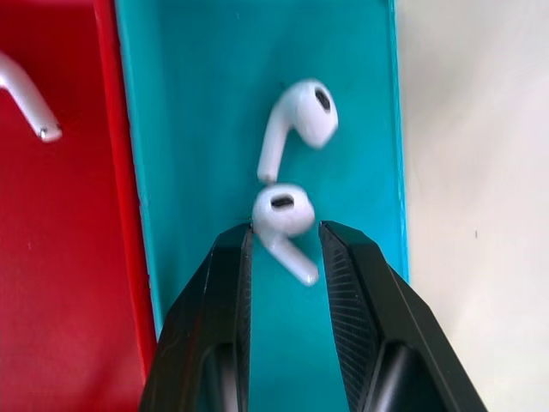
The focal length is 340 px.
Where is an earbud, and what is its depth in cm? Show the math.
Location: (305, 109)
Edges: (262, 150), (332, 98)
Size in pixels = sqrt((332 - 262)^2 + (150 - 98)^2) = 87 px
Physical size: about 2.6 cm
Depth = focal length * physical size / size in pixels = 340 * 2.6 / 87 = 10.2 cm
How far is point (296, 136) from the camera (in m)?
0.111
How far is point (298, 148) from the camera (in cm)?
11.1
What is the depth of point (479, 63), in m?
0.125
